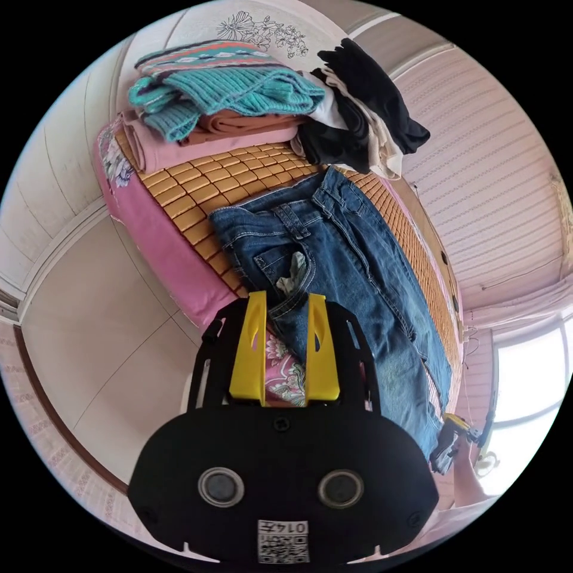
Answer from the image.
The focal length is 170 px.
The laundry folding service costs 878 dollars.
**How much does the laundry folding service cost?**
The laundry folding service costs 878 dollars.

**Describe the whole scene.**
A black gripper with yellow fingers reaches over a bed covered with a brown tiled mat and pink bedding. Clothes are laid out on the bed, some folded in a pile and others lying loose. The room has pale pink walls, a tiled floor and a bright window.

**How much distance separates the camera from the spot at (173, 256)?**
181 mm

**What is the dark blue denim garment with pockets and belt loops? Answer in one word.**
Jeans

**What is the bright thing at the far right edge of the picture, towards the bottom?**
A window

